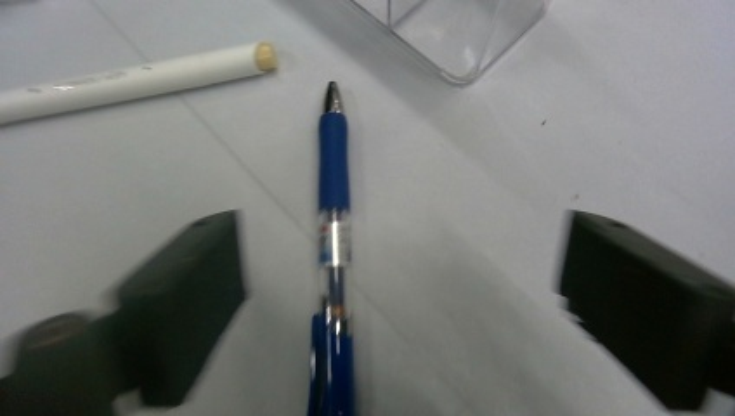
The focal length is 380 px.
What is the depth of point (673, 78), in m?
0.151
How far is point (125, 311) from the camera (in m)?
0.060
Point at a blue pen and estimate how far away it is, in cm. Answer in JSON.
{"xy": [333, 377], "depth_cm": 12.4}
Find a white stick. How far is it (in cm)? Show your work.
Location: (193, 71)
Edges: (133, 66), (139, 98)
Apparent size = √((139 - 133)² + (98 - 66)²) = 33 px
Actual size ≈ 1.4 cm
Depth = focal length · actual size / apparent size = 380 · 1.4 / 33 = 16.1 cm
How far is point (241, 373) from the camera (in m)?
0.130
